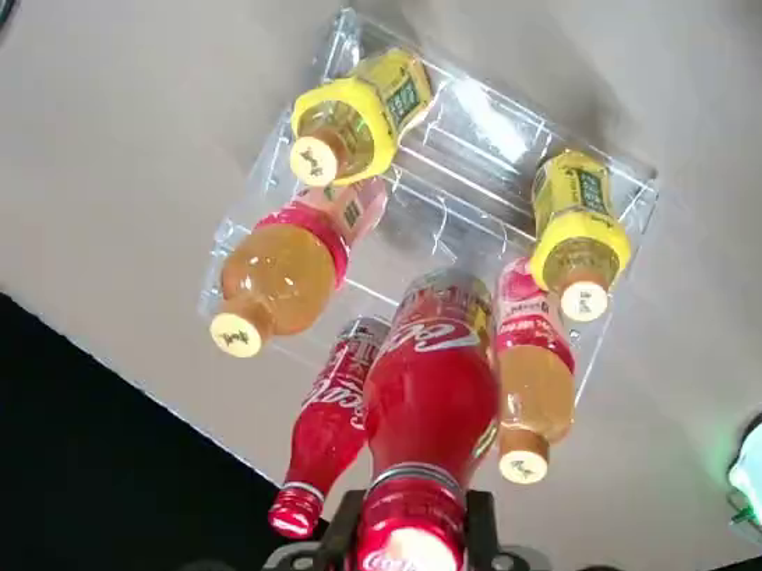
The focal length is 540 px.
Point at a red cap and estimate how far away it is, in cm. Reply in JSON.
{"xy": [411, 550], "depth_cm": 12.3}
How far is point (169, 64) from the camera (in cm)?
50.3
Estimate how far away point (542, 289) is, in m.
0.43
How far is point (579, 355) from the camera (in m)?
0.63
